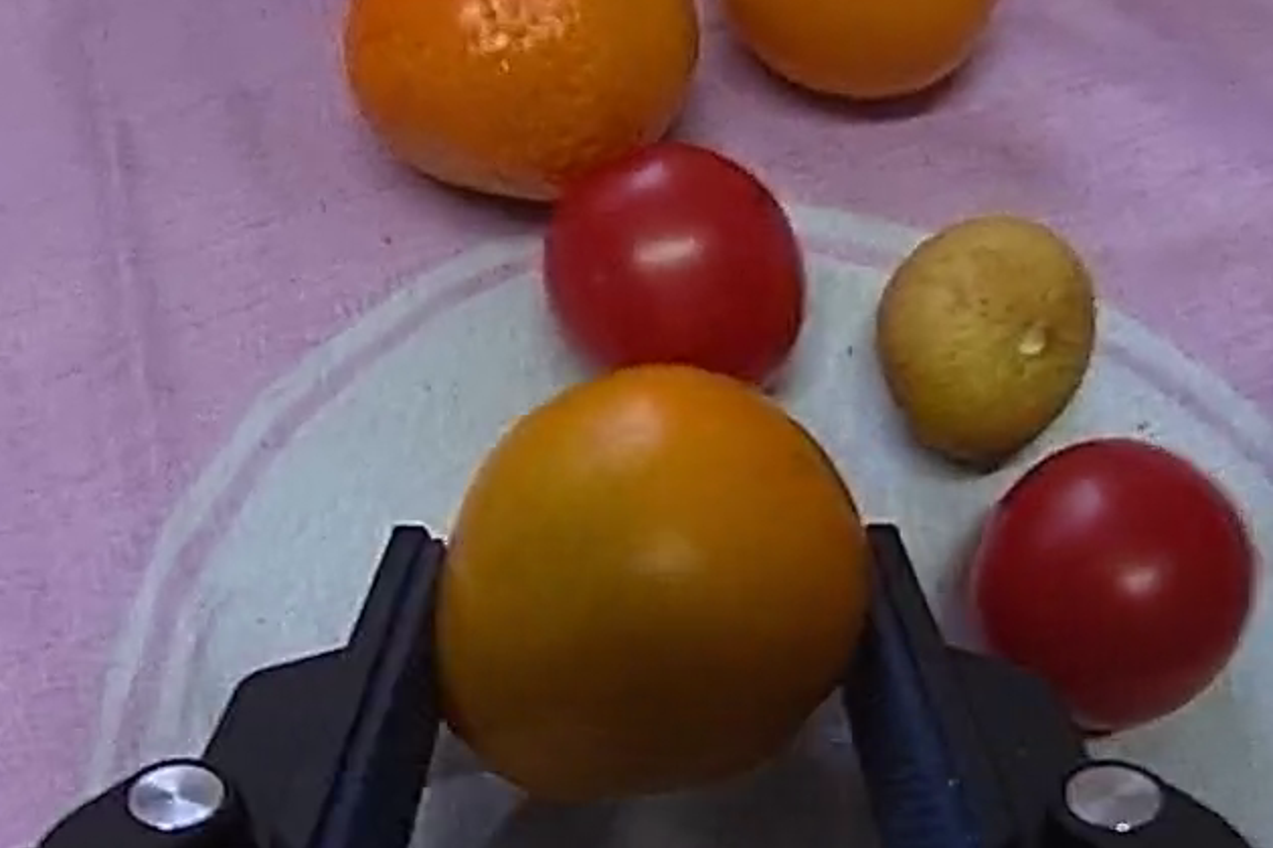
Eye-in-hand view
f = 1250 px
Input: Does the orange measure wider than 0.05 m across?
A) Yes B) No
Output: B) No
